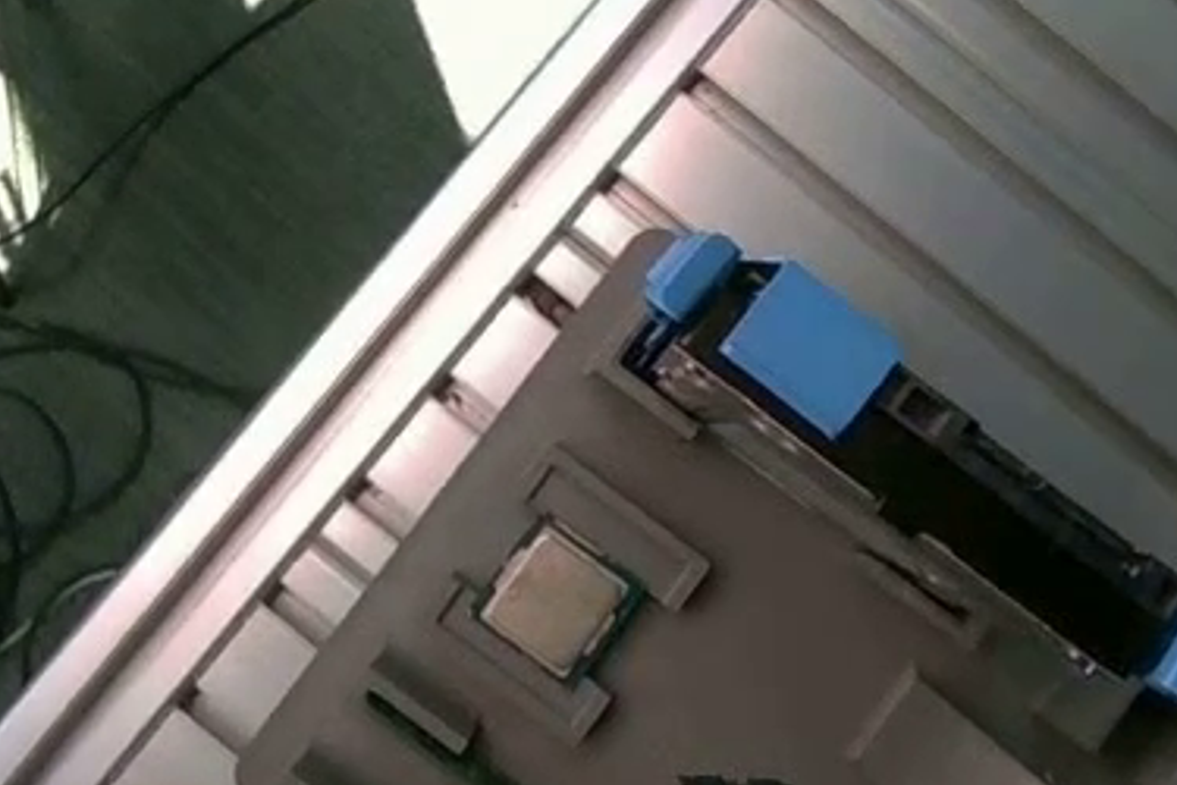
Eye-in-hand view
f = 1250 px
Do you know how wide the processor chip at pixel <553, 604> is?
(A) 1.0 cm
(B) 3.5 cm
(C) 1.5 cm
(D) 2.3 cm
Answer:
B
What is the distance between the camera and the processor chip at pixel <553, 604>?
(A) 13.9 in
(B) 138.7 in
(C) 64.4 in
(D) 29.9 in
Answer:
A
